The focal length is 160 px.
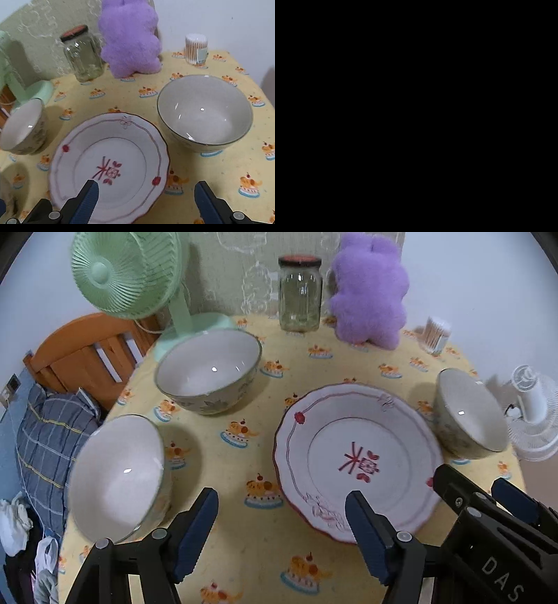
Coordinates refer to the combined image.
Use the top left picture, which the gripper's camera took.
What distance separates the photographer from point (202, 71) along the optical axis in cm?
35.2

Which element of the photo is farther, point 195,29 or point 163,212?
point 195,29

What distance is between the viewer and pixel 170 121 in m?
0.217

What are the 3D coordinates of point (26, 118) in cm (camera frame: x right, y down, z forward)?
(-24.2, 0.2, 28.9)

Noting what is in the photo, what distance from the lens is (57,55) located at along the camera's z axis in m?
0.432

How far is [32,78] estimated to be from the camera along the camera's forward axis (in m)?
0.472

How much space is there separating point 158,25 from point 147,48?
128mm

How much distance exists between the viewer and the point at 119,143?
0.246 metres

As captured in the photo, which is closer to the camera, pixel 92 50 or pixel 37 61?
pixel 92 50

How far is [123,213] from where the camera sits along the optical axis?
0.510 ft

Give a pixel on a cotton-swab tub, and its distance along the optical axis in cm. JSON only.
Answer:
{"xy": [196, 48], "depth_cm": 34.4}

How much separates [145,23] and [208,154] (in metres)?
0.284

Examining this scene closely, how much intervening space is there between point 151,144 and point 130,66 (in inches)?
8.13

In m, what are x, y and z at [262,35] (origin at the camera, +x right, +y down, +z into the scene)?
(0.410, -0.287, 0.372)

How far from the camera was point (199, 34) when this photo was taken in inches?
13.98

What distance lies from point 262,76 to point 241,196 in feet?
1.840

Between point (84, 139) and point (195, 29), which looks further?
point (195, 29)

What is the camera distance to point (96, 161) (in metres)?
0.232
